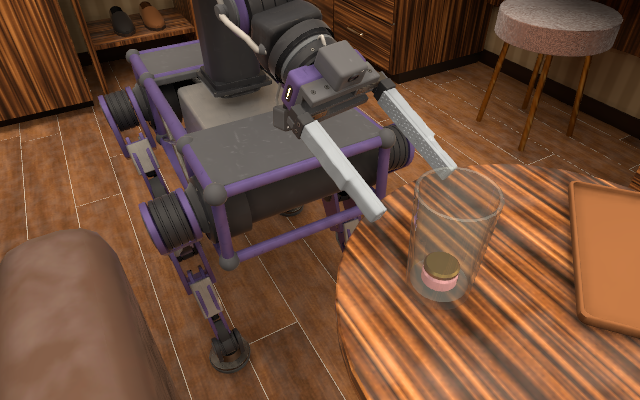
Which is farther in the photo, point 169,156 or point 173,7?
point 173,7

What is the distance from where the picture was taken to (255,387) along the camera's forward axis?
999 mm

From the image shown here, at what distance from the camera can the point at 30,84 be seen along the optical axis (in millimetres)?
1775

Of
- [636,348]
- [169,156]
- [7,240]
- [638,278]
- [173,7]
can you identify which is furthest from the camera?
[173,7]

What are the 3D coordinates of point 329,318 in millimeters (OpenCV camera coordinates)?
(24, 297, 1135)

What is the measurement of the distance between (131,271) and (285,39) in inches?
41.29

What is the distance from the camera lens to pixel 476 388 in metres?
0.344

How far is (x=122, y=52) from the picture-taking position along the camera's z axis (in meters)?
2.398

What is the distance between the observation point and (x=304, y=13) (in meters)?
0.419

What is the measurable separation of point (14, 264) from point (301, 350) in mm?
733

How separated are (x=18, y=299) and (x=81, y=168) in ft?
4.545

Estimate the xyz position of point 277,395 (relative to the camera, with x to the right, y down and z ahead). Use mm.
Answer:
(-92, 425, 985)

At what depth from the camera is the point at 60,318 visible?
39.2 centimetres

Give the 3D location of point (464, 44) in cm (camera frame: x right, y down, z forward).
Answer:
(69.7, -75.1, 218.5)

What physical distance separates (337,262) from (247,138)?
0.617 metres

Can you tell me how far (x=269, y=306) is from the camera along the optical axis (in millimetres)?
1166

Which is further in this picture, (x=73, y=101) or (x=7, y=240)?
(x=73, y=101)

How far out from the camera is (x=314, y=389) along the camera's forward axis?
0.994m

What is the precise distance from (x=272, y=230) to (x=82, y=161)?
0.829 meters

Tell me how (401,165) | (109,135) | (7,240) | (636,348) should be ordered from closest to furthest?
(636,348), (401,165), (7,240), (109,135)

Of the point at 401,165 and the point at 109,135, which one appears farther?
the point at 109,135

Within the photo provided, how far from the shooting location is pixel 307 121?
385 millimetres

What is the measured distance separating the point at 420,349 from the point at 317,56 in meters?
0.262
